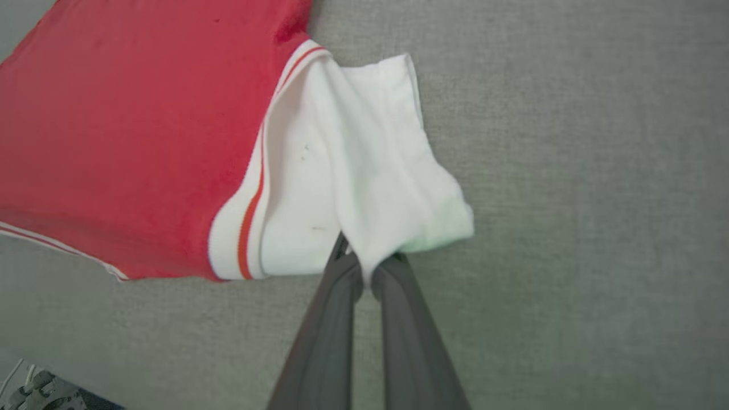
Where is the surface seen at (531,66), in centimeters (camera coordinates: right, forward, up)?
(8.7, 14.1, 7.0)

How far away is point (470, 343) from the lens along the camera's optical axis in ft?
0.385

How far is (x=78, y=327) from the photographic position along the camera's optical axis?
0.164 meters

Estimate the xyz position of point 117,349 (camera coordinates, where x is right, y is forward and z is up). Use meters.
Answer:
(-0.144, 0.155, -0.086)

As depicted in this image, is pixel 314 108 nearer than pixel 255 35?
Yes

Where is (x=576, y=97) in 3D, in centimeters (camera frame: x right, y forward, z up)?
(10.5, 13.3, 5.1)

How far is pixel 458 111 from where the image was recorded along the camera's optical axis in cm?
14.3

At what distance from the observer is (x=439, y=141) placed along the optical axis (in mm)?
143

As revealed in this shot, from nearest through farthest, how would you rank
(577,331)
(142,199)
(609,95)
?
(577,331)
(609,95)
(142,199)

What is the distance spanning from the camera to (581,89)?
13.3cm

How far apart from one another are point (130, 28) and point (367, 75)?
18.3 cm

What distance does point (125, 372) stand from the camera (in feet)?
0.496

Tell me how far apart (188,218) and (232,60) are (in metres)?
0.100

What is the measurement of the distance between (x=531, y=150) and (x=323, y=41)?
0.131 meters

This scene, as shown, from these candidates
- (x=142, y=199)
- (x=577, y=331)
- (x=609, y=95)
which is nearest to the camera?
(x=577, y=331)

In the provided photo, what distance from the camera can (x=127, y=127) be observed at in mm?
174

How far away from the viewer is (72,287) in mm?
170

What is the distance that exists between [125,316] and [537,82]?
0.265m

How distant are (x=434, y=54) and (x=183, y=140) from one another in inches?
6.08

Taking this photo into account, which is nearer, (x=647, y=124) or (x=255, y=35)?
(x=647, y=124)

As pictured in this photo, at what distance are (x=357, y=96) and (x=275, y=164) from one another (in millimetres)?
54

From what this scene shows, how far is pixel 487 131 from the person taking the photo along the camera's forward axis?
0.139m

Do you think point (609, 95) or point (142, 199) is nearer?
point (609, 95)
